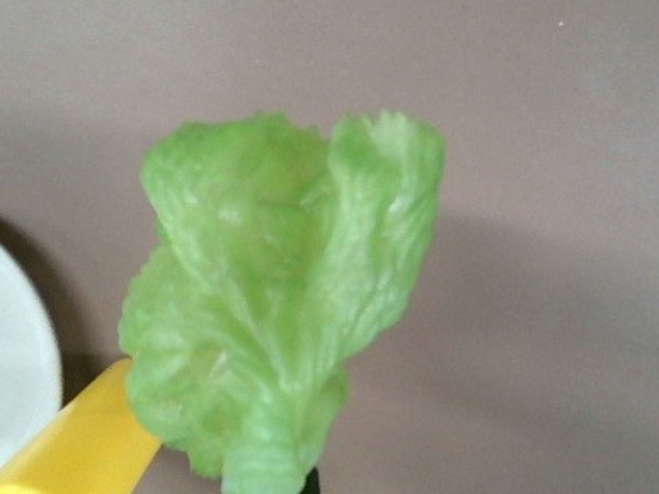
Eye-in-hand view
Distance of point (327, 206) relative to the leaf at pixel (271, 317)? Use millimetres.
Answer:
About 27 mm.
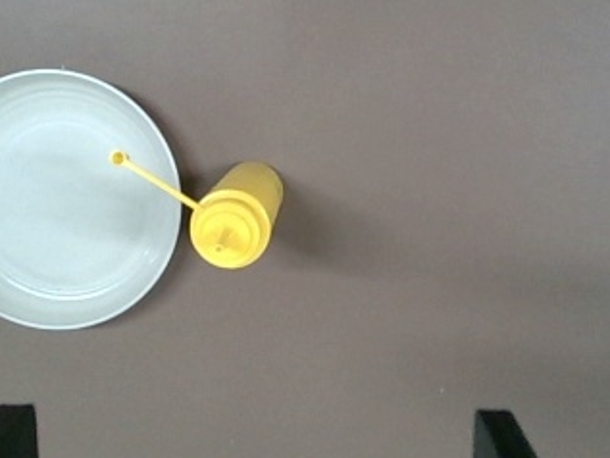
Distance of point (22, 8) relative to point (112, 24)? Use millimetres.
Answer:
About 72 mm.
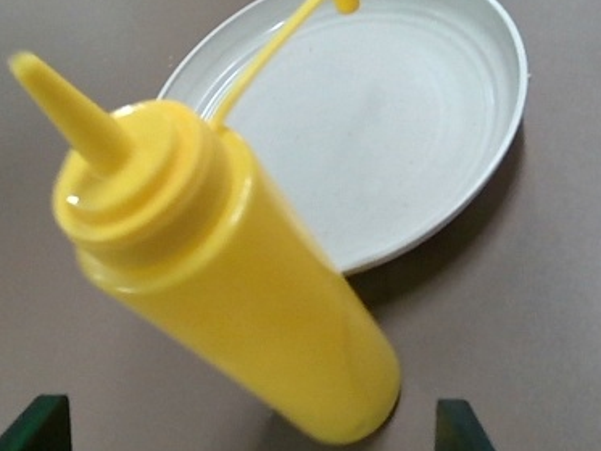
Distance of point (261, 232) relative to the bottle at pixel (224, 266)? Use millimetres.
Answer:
About 12 mm.
